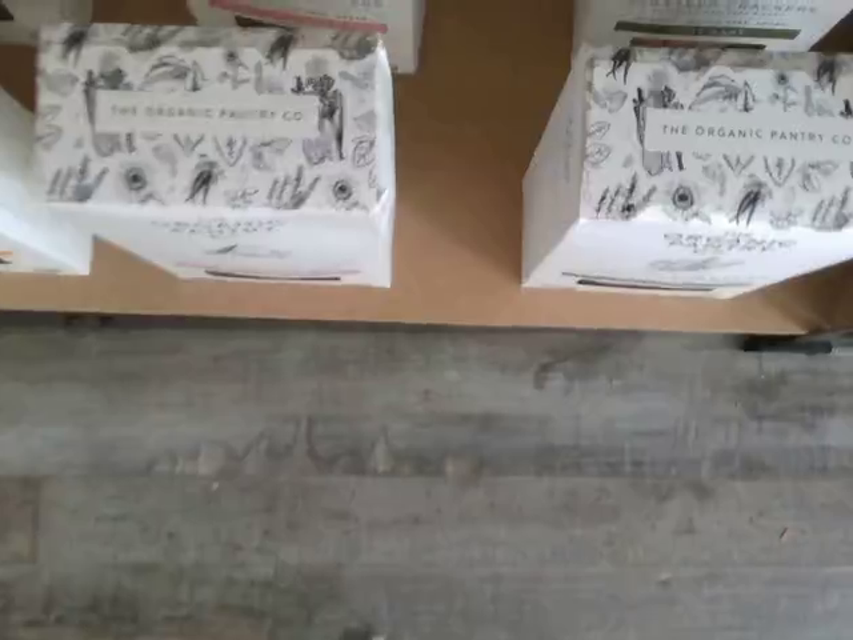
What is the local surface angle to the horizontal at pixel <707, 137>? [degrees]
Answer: 3 deg
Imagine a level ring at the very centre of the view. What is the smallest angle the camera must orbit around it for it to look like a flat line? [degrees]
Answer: 85 deg
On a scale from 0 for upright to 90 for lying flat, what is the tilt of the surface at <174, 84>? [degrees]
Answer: 87 deg
